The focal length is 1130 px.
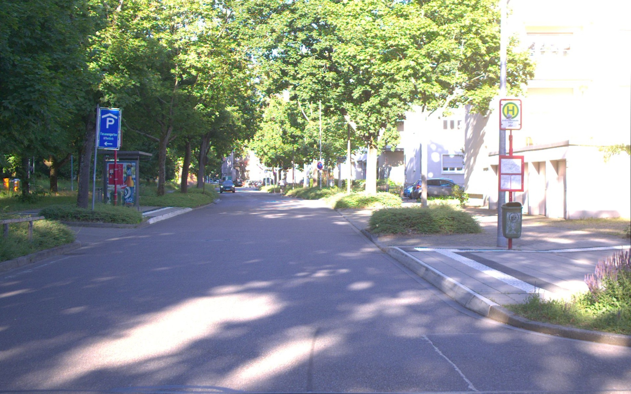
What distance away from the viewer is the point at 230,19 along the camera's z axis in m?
61.9

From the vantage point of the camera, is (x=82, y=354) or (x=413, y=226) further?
(x=413, y=226)

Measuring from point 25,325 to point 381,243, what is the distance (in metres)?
15.9

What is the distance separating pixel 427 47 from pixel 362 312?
1733 centimetres

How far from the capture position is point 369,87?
170 ft

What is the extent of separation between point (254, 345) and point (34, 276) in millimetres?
8406

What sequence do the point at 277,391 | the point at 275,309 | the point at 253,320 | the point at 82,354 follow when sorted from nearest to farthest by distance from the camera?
the point at 277,391 → the point at 82,354 → the point at 253,320 → the point at 275,309

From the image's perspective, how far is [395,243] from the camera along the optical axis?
25.9 m

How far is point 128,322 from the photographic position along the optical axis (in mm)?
11636

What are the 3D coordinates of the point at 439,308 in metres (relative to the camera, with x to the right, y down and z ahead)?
(1.48, 1.34, 13.15)

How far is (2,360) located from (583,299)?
19.7 feet

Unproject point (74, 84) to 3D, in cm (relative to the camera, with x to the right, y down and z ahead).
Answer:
(-537, -242, 2527)

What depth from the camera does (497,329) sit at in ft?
37.3

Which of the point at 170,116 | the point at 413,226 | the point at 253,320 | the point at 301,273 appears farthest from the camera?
the point at 170,116

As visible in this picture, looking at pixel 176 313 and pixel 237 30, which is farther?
pixel 237 30

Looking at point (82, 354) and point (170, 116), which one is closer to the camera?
point (82, 354)

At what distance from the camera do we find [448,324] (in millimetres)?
11799

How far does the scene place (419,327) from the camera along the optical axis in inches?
451

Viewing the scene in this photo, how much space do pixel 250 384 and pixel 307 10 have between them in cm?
4339

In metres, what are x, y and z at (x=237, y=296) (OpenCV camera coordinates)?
(-0.96, 1.30, 14.14)

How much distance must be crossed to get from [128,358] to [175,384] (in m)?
1.25

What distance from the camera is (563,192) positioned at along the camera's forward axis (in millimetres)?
37547

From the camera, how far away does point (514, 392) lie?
8.09m
